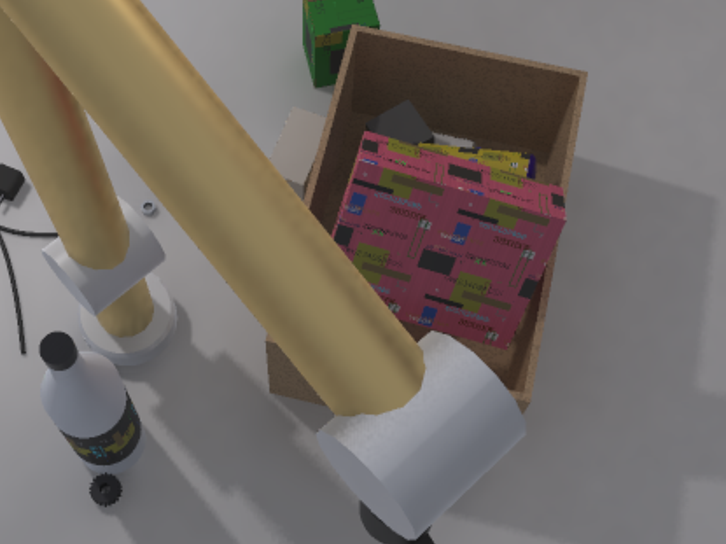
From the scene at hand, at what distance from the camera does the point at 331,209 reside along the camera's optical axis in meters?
1.35

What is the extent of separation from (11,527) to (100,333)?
0.742 ft

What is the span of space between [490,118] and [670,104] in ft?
0.80

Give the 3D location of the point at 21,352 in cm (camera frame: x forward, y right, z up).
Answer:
(125.8, -38.2, -9.0)

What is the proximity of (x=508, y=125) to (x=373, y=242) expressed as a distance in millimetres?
343

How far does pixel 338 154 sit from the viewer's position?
1.36 metres

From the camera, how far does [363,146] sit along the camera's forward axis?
1068mm

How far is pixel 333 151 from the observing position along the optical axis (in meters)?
1.29

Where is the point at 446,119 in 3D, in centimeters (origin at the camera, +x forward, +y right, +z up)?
(137.6, 10.0, 18.2)

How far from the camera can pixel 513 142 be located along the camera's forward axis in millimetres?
1390

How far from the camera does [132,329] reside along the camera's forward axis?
48.20 inches

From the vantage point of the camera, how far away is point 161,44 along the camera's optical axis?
618 mm

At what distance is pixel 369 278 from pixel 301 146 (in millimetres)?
248

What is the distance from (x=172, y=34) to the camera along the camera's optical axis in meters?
1.44

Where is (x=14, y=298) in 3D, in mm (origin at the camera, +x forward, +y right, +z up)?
(1283, -398, -30)

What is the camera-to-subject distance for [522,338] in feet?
4.00

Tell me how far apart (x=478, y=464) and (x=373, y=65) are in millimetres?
748
